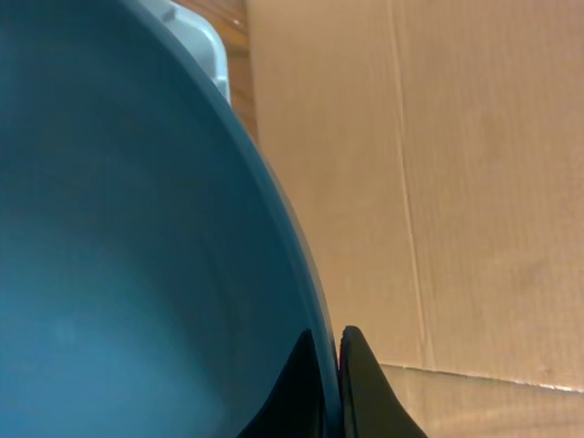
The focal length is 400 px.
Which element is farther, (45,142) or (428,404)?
(428,404)

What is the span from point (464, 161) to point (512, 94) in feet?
0.192

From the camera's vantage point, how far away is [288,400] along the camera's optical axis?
0.062 meters

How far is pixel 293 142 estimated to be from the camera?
41.6cm

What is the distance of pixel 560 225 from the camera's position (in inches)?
10.34

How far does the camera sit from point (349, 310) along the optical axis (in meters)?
0.388

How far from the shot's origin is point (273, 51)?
42.8cm

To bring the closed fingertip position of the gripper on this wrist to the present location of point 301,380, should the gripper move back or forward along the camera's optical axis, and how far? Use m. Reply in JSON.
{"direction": "back", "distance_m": 0.027}

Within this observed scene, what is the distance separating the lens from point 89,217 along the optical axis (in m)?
0.126

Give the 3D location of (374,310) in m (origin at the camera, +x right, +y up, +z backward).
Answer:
(0.078, -0.087, -0.370)

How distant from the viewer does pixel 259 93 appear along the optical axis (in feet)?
1.459

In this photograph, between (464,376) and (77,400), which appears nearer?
(77,400)

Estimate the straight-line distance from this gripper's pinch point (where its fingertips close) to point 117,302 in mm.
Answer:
70

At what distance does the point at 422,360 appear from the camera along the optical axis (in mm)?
342

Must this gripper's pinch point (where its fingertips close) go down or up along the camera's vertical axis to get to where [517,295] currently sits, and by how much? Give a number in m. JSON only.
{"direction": "down", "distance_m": 0.023}

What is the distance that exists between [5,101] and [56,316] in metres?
0.069

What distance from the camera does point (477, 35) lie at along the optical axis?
289 mm

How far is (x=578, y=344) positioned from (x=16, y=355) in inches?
12.65

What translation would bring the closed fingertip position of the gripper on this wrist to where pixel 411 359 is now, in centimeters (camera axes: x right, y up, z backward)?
(10.2, -9.3, -25.4)

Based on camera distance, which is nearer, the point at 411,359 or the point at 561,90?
the point at 561,90

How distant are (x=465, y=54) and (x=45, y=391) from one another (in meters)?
0.327

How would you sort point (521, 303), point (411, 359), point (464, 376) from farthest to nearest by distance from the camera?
point (411, 359) > point (464, 376) > point (521, 303)

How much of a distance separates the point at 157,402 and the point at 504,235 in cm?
26.3

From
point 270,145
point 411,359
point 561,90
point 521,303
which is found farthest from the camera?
point 270,145

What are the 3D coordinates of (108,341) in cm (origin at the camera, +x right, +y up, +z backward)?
(-5.8, -3.9, -13.1)

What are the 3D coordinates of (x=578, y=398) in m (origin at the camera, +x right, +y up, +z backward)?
(0.204, -0.128, -0.265)

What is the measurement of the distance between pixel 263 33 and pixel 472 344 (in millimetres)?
377
